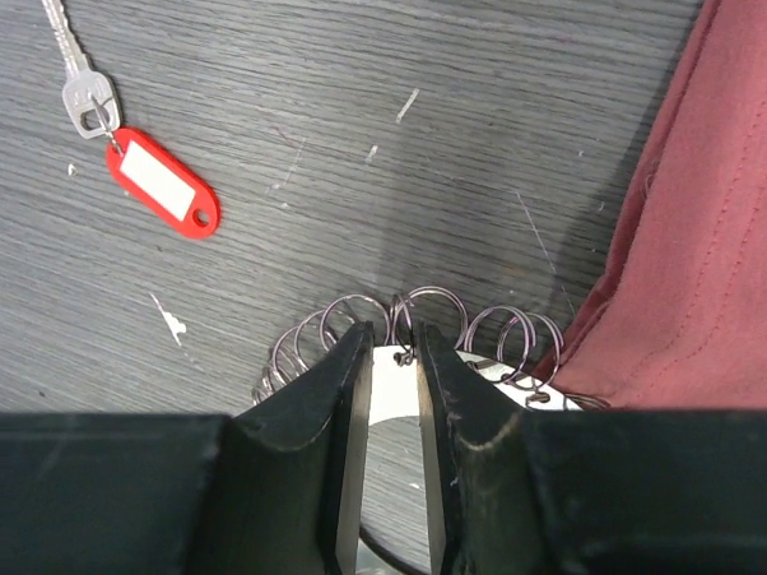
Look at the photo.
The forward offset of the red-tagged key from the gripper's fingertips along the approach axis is 2.2 inches.
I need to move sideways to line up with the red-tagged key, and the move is 3.4 inches to the left.
